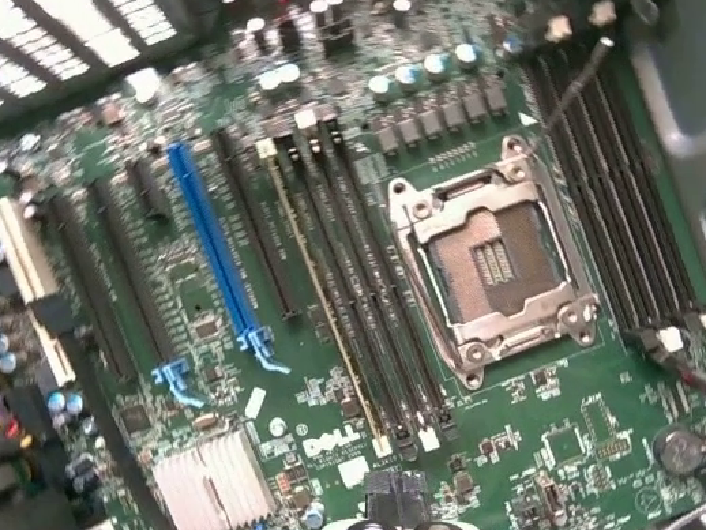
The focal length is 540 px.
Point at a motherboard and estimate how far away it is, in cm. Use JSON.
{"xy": [582, 416], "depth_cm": 25.2}
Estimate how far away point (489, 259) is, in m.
0.248
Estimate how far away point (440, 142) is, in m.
0.247
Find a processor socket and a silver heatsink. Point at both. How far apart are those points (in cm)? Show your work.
Processor socket: pixel (495, 260), depth ~ 24.8 cm
Silver heatsink: pixel (213, 478), depth ~ 24.3 cm
Gap in the image plane ~ 16.3 cm
Depth gap = 24.8 - 24.3 = 0.5 cm
Straight-line distance = sqrt(gap in the image plane**2 + depth gap**2) = sqrt(16.3**2 + 0.5**2) = 16.3 cm
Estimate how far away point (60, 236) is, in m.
0.241
